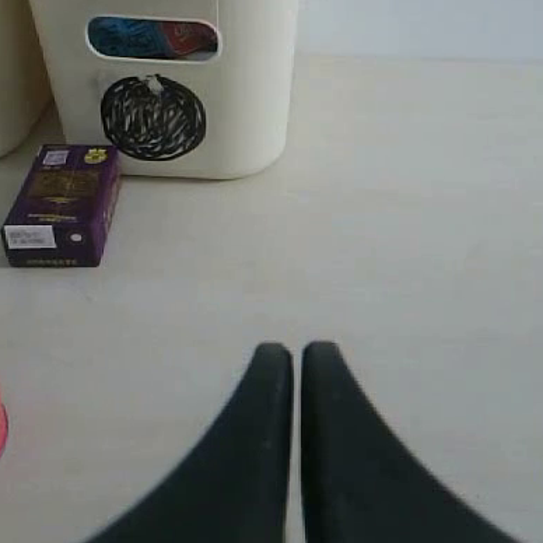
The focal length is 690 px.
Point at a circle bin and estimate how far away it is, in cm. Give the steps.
Position in the image: (230, 136)
Opposite edges: (49, 74), (295, 30)
Apparent size = √((295 − 49)² + (74 − 30)²) = 250 px
Real size ≈ 15.7 cm
Distance from the camera = focal length × real size / apparent size = 690 × 15.7 / 250 = 43.3 cm
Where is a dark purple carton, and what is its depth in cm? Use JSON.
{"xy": [55, 227], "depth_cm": 38.2}
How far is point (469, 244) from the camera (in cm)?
42.8
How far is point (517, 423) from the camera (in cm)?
32.1
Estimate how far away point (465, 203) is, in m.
0.465
